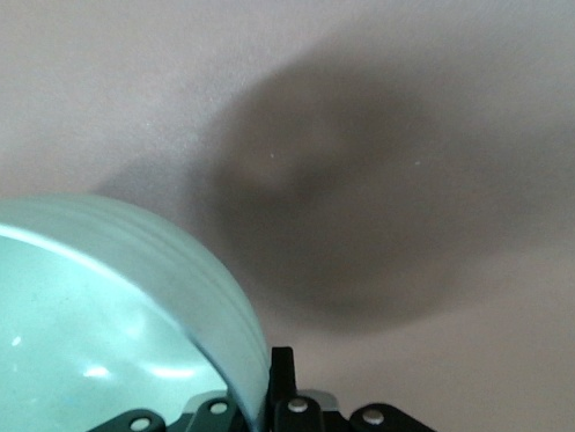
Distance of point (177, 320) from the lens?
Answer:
103 mm
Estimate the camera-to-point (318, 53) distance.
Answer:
183 mm
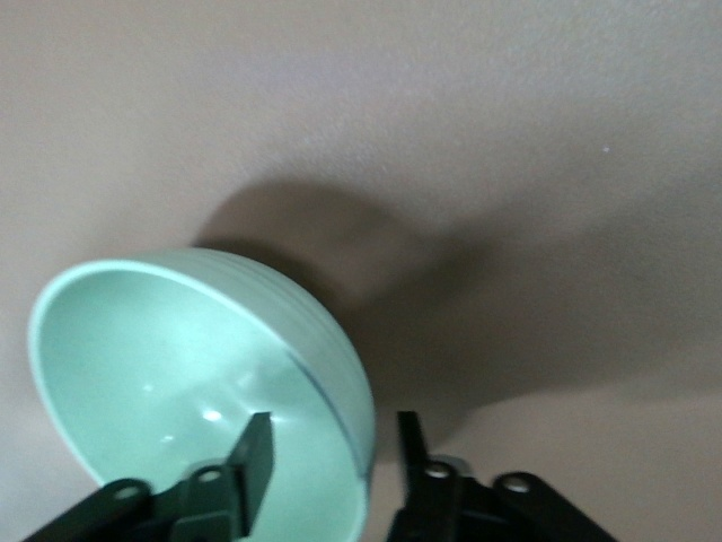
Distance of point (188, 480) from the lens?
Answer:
113 mm
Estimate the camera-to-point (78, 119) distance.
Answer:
182 mm
